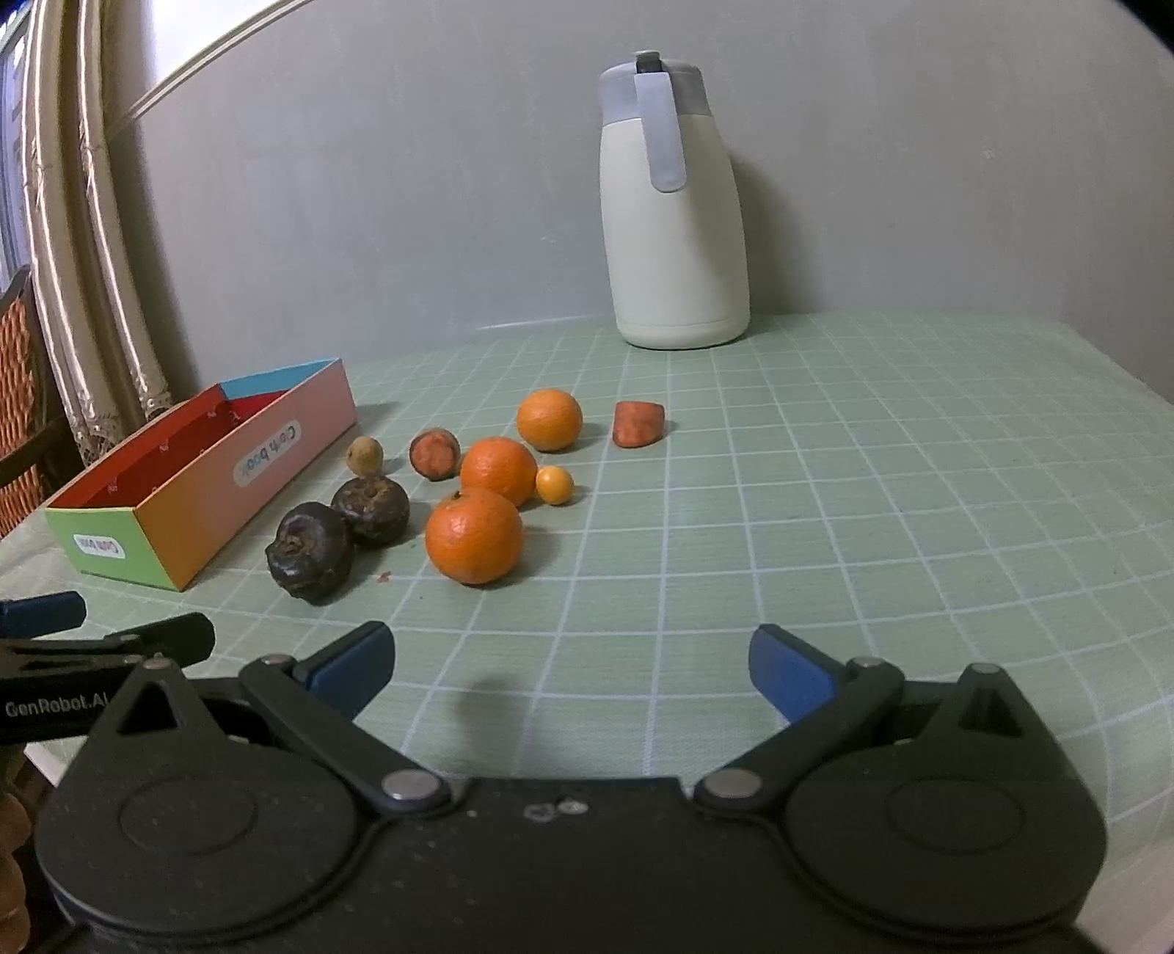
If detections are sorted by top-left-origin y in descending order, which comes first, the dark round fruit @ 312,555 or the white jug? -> the dark round fruit
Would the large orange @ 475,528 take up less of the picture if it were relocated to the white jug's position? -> yes
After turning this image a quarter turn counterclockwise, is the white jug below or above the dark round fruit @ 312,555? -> above
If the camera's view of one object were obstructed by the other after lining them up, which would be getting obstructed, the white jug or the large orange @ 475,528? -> the white jug
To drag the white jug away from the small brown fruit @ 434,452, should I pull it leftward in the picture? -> no
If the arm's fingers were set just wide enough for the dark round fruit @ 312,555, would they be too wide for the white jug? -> no
